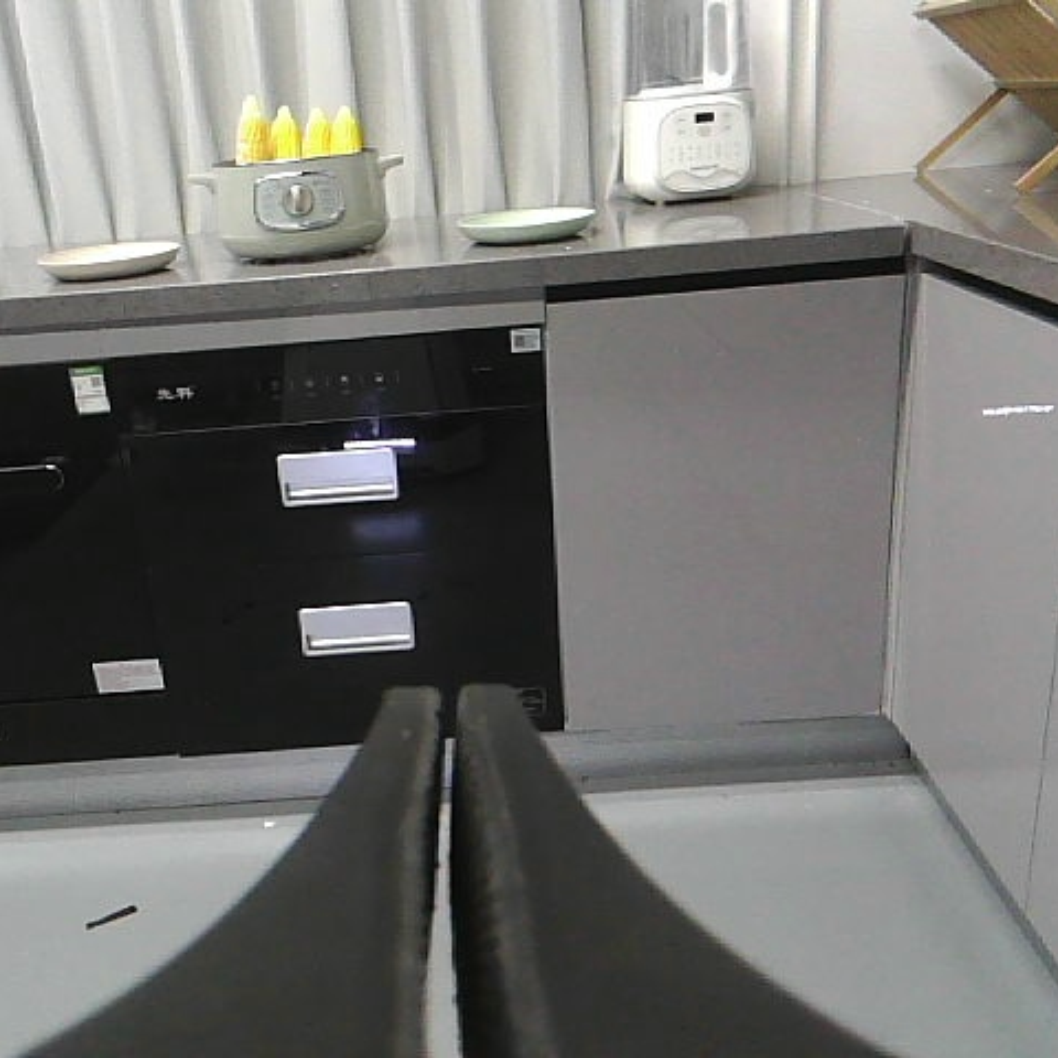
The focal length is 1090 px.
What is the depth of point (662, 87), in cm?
185.0
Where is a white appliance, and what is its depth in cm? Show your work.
Location: (688, 109)
Endpoints: (624, 101), (752, 101)
Size in the image = 752 - 624 = 128 px
True size: about 20.2 cm
Distance = focal length * true size / size in the image = 1090 * 20.2 / 128 = 172.0 cm
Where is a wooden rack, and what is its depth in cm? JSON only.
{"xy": [1048, 60], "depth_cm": 157.8}
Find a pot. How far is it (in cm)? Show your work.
Location: (307, 208)
Endpoints: (294, 162), (303, 256)
Size in the image = sqrt((303 - 294)^2 + (256 - 162)^2) = 94 px
True size: about 12.3 cm
Distance = focal length * true size / size in the image = 1090 * 12.3 / 94 = 142.6 cm
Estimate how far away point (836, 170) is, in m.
1.963
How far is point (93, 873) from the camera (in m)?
1.632
